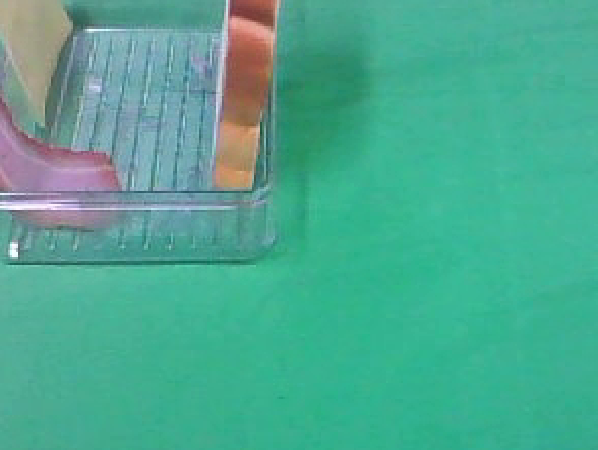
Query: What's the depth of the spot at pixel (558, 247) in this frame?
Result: 46 cm.
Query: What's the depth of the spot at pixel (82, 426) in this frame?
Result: 40 cm.
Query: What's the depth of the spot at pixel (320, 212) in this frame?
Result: 48 cm.
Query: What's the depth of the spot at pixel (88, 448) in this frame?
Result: 39 cm.
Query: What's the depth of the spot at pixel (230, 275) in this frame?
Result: 45 cm.
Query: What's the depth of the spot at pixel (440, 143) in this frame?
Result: 51 cm.
